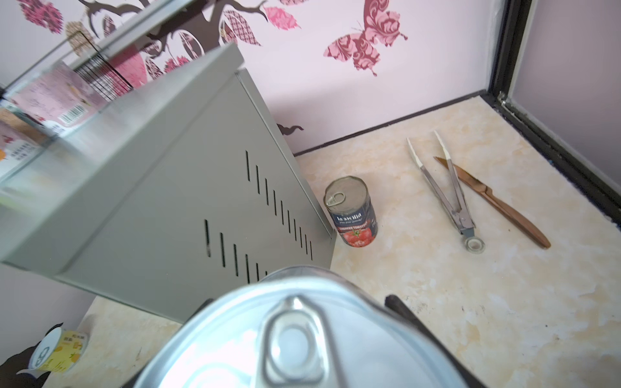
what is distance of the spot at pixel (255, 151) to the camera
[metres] About 0.234 m
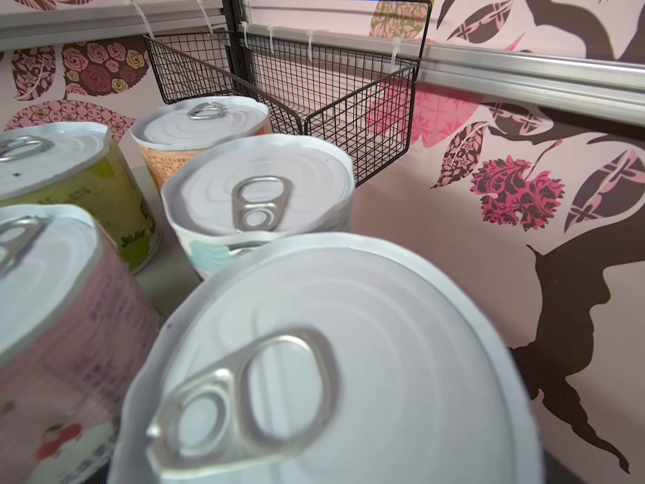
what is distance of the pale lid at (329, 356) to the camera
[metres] About 0.056 m
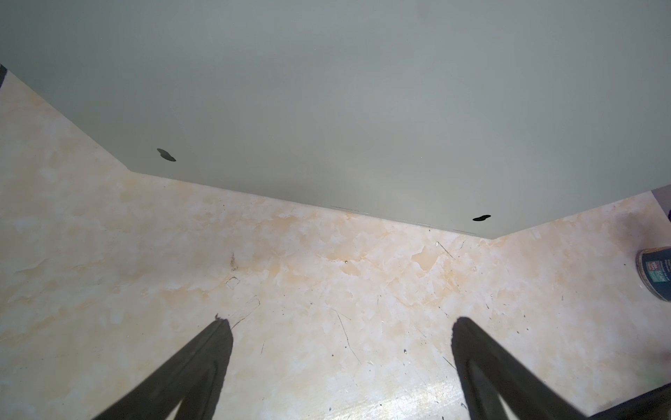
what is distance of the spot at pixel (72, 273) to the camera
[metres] About 0.257 m
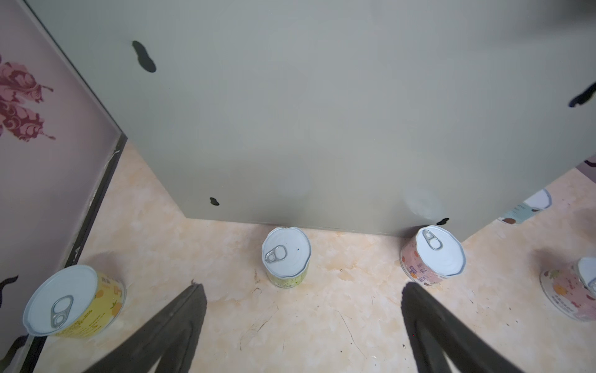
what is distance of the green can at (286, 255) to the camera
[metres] About 0.308 m
